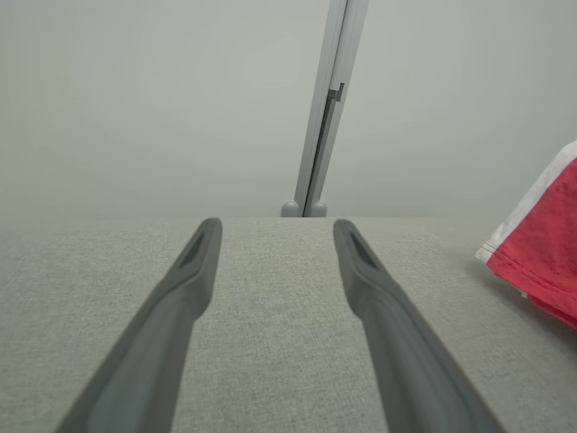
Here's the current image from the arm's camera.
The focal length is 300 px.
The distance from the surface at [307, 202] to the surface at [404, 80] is 0.327m.
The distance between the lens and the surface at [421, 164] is 0.702m.
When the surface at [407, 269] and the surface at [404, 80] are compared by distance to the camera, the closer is the surface at [407, 269].
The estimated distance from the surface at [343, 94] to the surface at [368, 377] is 0.519m.
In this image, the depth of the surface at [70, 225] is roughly 0.295m.
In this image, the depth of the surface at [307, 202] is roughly 0.693m.
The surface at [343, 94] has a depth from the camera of 0.571m.
